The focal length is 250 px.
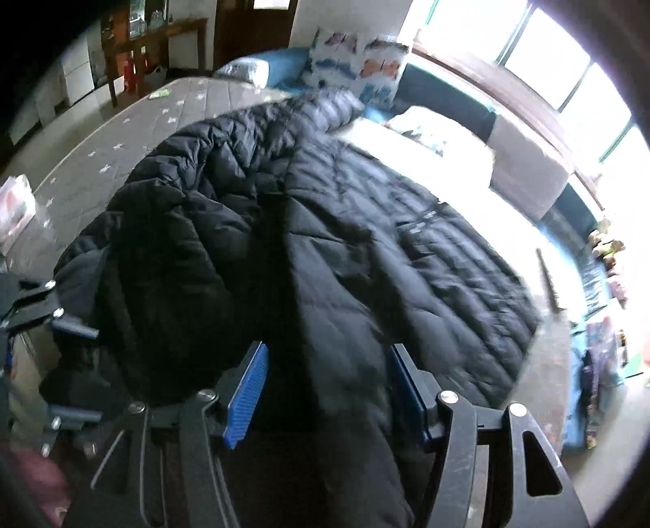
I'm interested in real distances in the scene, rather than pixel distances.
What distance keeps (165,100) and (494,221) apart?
2.571ft

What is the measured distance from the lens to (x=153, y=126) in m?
0.336

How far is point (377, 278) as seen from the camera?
0.686 ft

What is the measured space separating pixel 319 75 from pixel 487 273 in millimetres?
1488

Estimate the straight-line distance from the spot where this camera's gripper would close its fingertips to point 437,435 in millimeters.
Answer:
77

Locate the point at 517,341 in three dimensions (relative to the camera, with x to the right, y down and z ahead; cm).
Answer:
(23.4, 7.3, 23.5)

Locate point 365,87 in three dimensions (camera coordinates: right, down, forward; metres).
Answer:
(0.217, -1.121, 1.100)

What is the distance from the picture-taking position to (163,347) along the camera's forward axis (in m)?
0.155

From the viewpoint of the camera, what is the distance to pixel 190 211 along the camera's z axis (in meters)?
0.184

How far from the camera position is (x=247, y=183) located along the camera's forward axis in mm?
255

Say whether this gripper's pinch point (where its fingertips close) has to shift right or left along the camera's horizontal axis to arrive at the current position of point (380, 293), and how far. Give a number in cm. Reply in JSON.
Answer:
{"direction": "right", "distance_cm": 4.2}

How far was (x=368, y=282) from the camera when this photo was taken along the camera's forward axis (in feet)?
0.681

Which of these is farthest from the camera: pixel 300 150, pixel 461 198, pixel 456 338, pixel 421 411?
pixel 461 198

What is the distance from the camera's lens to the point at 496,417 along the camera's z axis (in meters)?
0.062

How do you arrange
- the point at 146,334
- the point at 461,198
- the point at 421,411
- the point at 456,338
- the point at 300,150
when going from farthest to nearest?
1. the point at 461,198
2. the point at 300,150
3. the point at 456,338
4. the point at 146,334
5. the point at 421,411

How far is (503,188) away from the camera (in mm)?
1067

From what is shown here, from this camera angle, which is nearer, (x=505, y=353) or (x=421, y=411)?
(x=421, y=411)

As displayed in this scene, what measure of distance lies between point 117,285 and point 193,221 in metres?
0.088

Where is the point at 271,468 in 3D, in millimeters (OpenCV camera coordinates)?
(-45, 149, 155)

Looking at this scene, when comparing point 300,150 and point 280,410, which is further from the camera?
point 300,150

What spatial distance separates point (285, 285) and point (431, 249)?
17.0cm

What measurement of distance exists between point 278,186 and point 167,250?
14.3 centimetres

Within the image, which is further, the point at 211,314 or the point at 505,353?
the point at 505,353

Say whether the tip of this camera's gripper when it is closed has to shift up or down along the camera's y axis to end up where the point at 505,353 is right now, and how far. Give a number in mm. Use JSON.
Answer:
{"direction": "down", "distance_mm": 45}

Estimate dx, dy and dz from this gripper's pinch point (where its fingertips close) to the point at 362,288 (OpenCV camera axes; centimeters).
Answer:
(2.8, -3.1, 7.5)

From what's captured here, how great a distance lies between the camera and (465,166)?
0.880 metres

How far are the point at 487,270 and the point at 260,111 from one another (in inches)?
16.32
